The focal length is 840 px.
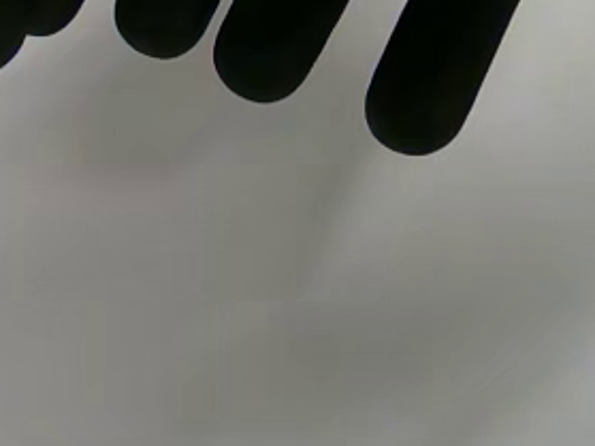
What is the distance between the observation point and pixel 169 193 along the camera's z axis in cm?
21.9

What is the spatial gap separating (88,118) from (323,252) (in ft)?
0.234

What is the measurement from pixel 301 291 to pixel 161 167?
4.9 centimetres

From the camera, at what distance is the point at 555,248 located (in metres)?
0.250

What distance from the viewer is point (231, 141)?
0.737 feet

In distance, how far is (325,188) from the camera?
231 mm

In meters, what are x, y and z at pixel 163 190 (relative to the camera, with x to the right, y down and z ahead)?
(-0.035, -0.008, 0.219)

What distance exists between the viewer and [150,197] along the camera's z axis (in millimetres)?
218

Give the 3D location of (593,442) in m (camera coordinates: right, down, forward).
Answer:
(0.077, 0.057, 0.247)

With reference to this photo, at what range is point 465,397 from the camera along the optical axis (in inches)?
9.35

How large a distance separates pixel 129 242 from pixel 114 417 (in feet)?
0.143

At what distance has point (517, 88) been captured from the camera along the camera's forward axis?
0.834 feet

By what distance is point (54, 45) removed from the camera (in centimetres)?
21.2

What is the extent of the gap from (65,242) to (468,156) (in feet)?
0.375

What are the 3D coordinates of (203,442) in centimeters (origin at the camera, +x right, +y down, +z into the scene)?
(-2.4, 5.5, 21.8)

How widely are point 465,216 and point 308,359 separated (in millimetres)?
59

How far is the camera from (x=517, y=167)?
0.250m

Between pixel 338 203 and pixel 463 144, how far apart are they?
4.1 centimetres
